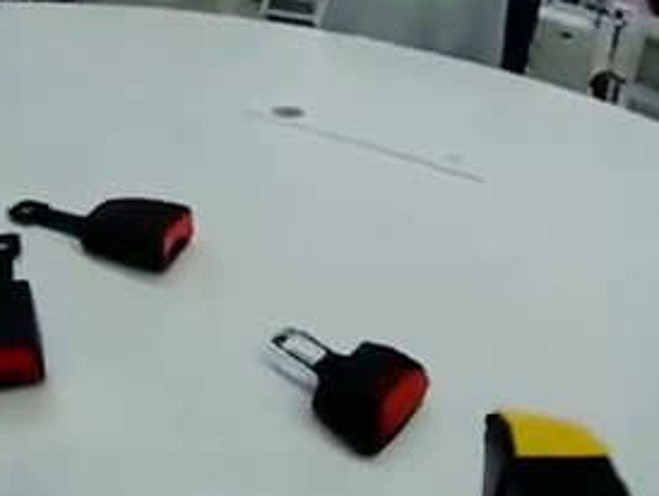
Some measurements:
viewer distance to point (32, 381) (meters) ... 0.23
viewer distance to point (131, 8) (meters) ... 1.23
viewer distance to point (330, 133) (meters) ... 0.58
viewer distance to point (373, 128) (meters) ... 0.61
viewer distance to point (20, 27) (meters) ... 1.01
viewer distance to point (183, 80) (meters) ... 0.69
